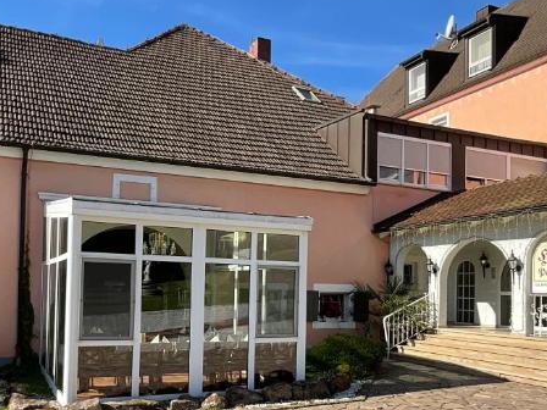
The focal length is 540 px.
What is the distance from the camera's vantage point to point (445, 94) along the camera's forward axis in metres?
26.0

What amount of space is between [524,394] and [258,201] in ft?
26.6

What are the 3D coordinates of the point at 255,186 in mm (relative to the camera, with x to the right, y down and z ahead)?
(-617, -477, 15849)

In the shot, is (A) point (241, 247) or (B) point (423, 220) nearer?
(A) point (241, 247)

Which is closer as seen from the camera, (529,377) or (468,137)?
(529,377)

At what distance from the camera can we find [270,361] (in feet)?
34.4

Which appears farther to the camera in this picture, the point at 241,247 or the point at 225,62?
the point at 225,62

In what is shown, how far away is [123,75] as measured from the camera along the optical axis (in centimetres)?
1740

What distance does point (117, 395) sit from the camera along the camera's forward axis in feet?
29.0

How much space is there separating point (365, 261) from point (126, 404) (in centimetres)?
1073

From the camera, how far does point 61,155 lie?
13071 mm

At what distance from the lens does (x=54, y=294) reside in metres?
10.2

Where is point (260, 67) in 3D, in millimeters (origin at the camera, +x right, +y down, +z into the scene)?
(-682, -5114, 21531)

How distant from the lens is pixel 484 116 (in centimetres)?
2426

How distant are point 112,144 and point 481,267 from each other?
1263 cm

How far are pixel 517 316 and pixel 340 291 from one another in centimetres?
470

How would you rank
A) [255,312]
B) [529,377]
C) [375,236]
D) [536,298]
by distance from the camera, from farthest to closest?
[375,236] → [536,298] → [529,377] → [255,312]

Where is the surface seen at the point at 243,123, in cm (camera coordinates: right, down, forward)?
(-108, -249, 1758)

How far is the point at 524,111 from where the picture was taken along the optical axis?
22697 mm

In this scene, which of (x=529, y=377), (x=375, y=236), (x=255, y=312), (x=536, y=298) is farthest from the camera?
(x=375, y=236)

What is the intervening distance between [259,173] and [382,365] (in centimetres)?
623

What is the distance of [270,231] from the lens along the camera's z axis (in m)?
10.7

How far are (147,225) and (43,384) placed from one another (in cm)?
417
